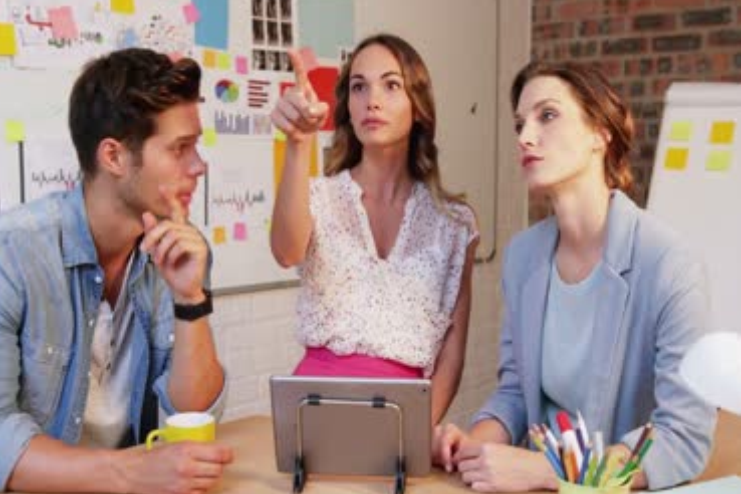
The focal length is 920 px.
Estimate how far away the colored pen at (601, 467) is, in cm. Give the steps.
Edges: (609, 453), (591, 485)
Actual span parallel to the image plane ~ 4.7 cm
Span in the image = sqrt((609 - 591)**2 + (485 - 453)**2) = 37 px
Distance from the camera = focal length * actual span / span in the image = 920 * 4.7 / 37 = 116.9 cm
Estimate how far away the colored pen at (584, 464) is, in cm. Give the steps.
Edges: (587, 449), (581, 484)
Actual span parallel to the image plane ~ 4.5 cm
Span in the image = sqrt((587 - 581)**2 + (484 - 449)**2) = 36 px
Distance from the camera = focal length * actual span / span in the image = 920 * 4.5 / 36 = 115.0 cm
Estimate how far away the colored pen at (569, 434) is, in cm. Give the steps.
Edges: (564, 410), (577, 465)
Actual span parallel to the image plane ~ 7.4 cm
Span in the image = sqrt((577 - 564)**2 + (465 - 410)**2) = 57 px
Distance from the camera = focal length * actual span / span in the image = 920 * 7.4 / 57 = 119.4 cm
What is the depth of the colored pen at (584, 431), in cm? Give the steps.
Edges: (576, 411), (588, 454)
Actual span parallel to the image plane ~ 6.0 cm
Span in the image = sqrt((588 - 576)**2 + (454 - 411)**2) = 45 px
Distance from the camera = focal length * actual span / span in the image = 920 * 6.0 / 45 = 122.7 cm
